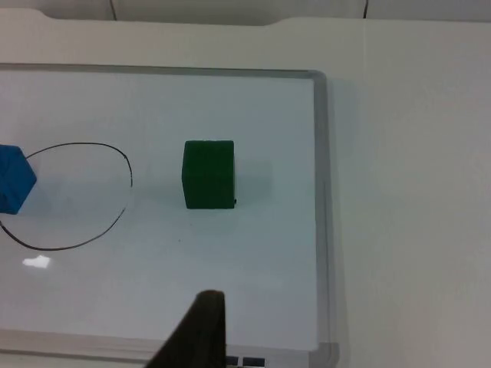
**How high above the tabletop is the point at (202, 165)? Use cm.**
5.7

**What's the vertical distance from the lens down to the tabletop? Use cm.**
37.3

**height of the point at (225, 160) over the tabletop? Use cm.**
5.7

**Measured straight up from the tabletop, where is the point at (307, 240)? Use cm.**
0.0

